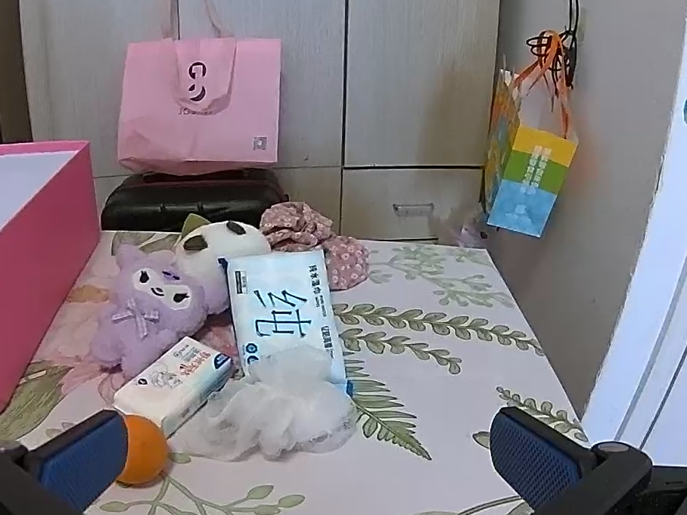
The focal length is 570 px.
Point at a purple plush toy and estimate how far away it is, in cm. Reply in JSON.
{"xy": [156, 305], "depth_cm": 40.6}
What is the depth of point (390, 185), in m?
1.301
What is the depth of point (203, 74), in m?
1.033
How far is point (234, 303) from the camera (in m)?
0.404
